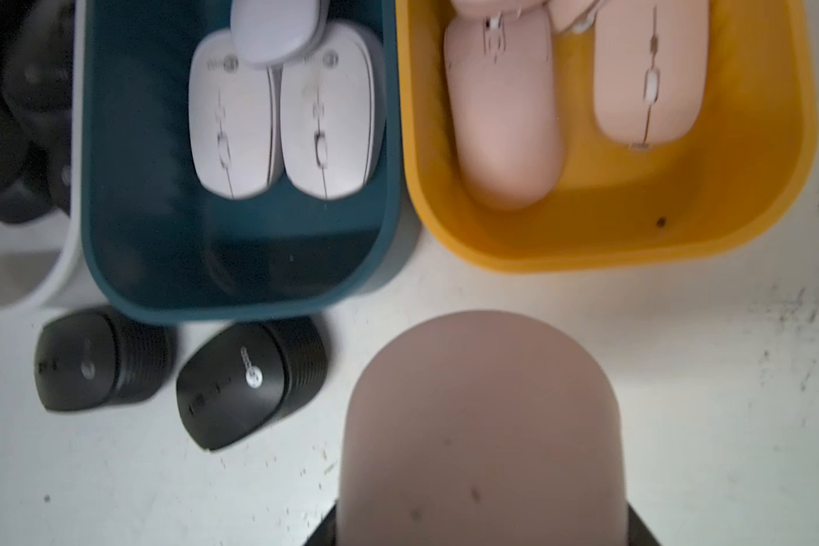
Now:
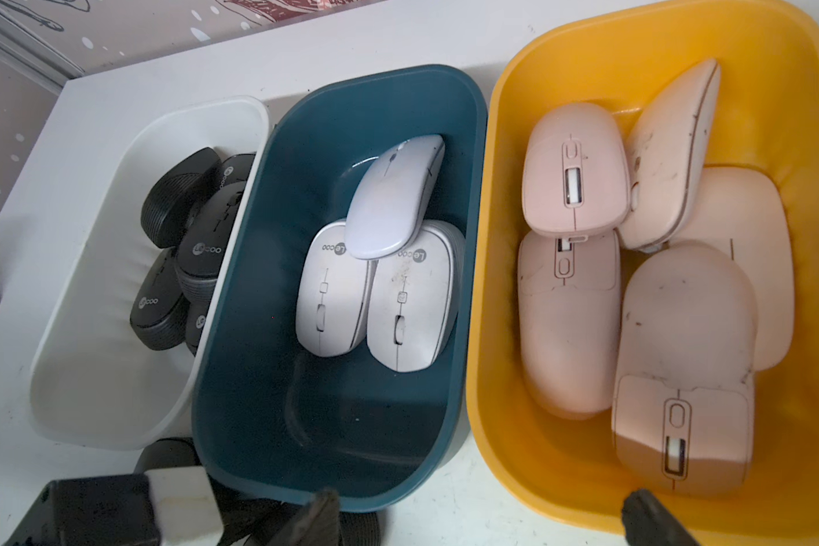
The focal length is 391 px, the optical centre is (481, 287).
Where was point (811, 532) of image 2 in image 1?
[727, 235]
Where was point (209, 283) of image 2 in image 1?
[63, 114]
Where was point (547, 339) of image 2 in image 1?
[484, 129]
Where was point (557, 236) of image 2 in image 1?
[485, 14]
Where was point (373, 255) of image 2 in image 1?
[274, 60]
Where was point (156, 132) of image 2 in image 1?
out of view
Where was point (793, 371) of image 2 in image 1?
[710, 136]
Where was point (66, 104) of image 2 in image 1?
out of view
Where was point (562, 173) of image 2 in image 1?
out of view
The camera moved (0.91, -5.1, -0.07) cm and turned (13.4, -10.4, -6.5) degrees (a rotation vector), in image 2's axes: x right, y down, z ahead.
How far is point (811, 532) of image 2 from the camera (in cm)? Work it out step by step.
In image 1: (727, 235)
Lens distortion: small, but non-square pixels can throw off triangulation
Depth by eye ≈ 13.2 cm
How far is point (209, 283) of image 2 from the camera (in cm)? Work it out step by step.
In image 1: (63, 114)
Lens distortion: small, but non-square pixels can throw off triangulation
Depth by eye ≈ 26.6 cm
